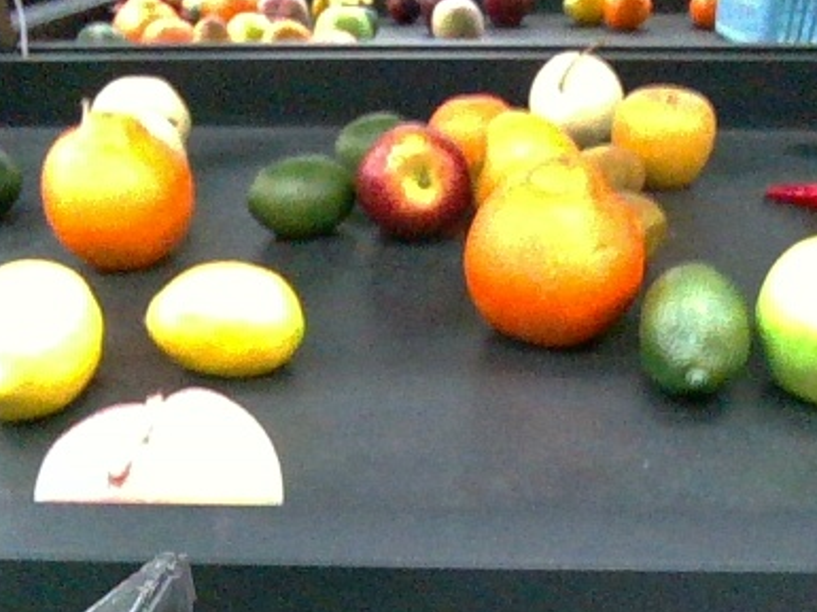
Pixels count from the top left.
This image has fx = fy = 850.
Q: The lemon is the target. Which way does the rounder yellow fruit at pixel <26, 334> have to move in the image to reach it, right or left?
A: Right
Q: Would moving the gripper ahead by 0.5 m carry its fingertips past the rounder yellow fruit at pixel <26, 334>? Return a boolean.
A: True
